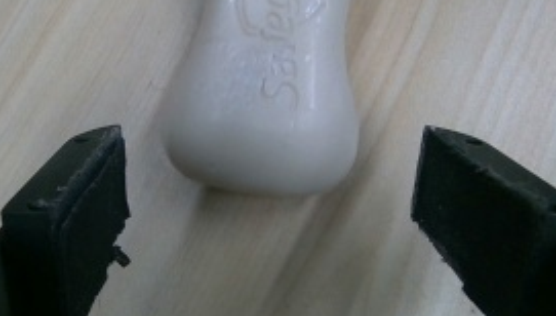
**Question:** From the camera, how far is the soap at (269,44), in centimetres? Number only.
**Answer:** 10.8

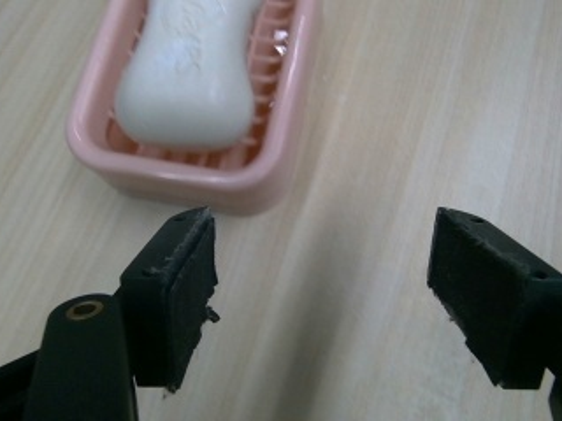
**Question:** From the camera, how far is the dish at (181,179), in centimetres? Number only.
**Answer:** 13.9

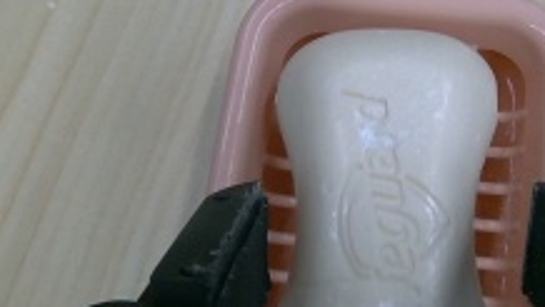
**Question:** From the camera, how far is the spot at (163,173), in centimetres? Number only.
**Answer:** 16.9

